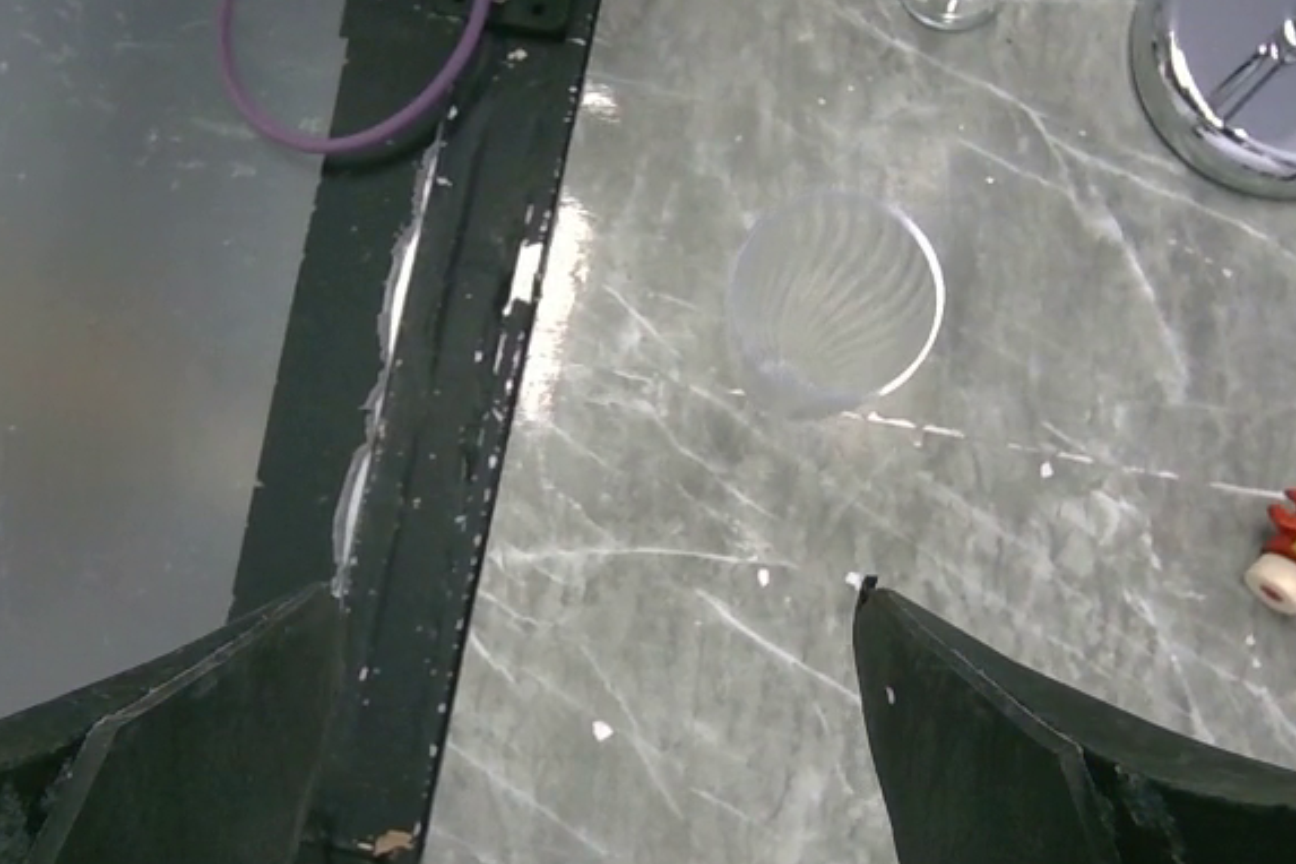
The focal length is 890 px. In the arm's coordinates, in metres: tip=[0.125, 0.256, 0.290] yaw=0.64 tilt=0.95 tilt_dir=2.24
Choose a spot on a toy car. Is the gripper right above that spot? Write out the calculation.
Toy car: at (1292, 577)
Where the gripper would land: (651, 577)
Offset right in the picture ~ 0.282 m
Offset up in the picture ~ 0.001 m
Picture right, in the arm's axes = (cos(yaw), sin(yaw)) = (cos(0.64), sin(0.64)) = (0.802, 0.597)
Picture up, in the arm's axes = (-sin(yaw), cos(yaw)) = (-0.597, 0.802)
Move = offset right * picture right + offset up * picture up = 0.282 * (0.802, 0.597) + 0.001 * (-0.597, 0.802) = (0.226, 0.169) m
Goal = tip + move = (0.125, 0.256) + (0.226, 0.169) = (0.351, 0.425) m
Length of the move = sqrt(0.226**2 + 0.169**2) = 0.282 m
Lined up (within 0.02 m)? 0.282 >= 0.02, so no
